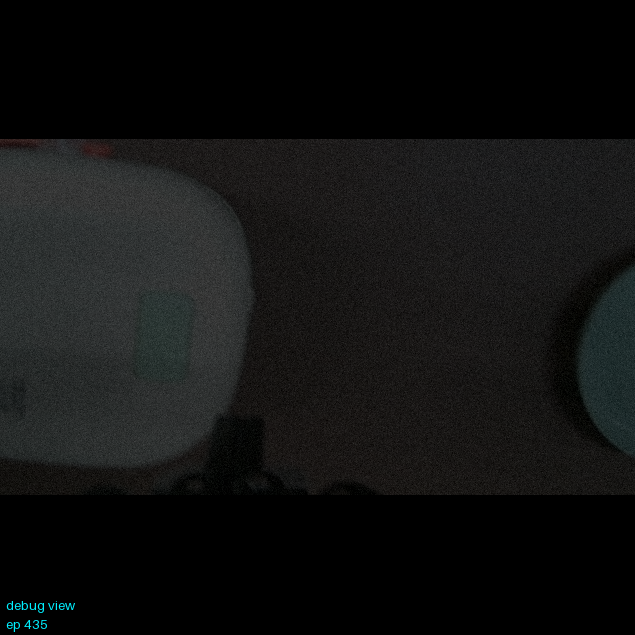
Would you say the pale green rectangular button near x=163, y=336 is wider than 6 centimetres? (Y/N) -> N
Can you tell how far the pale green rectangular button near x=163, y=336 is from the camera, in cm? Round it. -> 24
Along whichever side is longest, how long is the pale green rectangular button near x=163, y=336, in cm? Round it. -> 5
